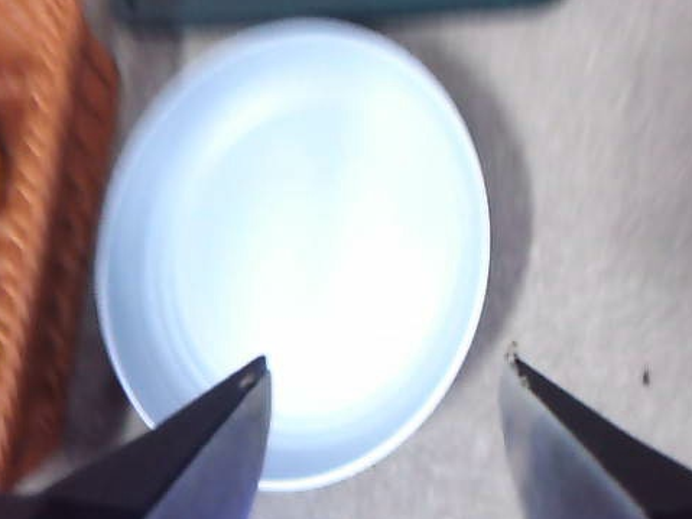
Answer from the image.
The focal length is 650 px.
Say the depth of the light-blue round plate @ (293, 243).
[A] 35.7 inches
[B] 21.0 inches
[C] 12.4 inches
[D] 7.3 inches
Answer: [C] 12.4 inches
What depth would a depth sensor at the camera report for point (594, 454)?
[A] 3.5 inches
[B] 7.7 inches
[C] 37.0 inches
[D] 16.9 inches
Answer: [A] 3.5 inches
Can you estimate how far point (107, 68) is from the light-blue round plate @ (293, 243)?
[A] 8.4 inches
[B] 12.4 inches
[C] 18.3 inches
[D] 5.7 inches
Answer: [D] 5.7 inches
